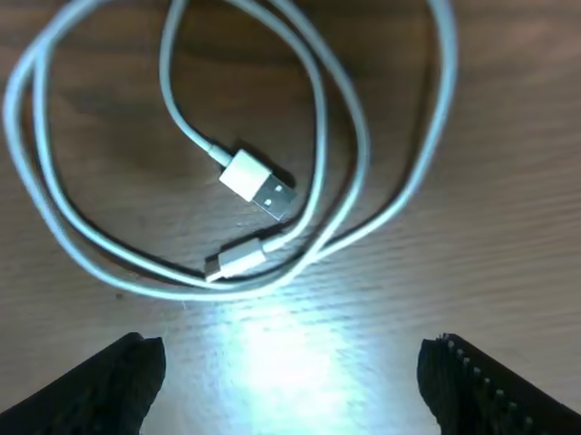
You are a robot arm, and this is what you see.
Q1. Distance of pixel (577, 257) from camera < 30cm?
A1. yes

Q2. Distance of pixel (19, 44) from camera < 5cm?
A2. no

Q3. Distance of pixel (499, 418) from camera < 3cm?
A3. no

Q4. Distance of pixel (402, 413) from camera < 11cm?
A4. no

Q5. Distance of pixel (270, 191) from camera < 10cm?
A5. no

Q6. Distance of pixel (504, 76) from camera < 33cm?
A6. yes

